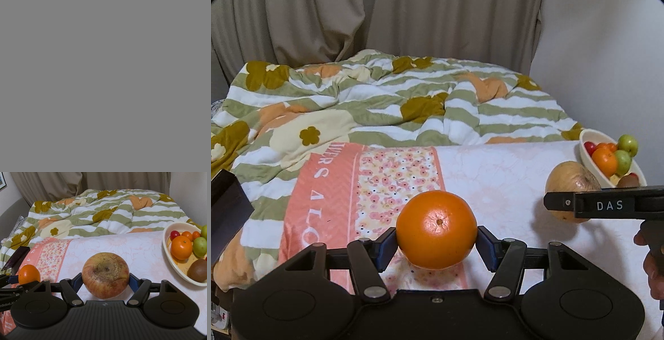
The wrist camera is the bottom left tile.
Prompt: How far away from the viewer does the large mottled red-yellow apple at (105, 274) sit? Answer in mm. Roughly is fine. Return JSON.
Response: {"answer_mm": 109}

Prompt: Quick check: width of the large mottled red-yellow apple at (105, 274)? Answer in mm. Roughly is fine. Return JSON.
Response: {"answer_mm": 59}

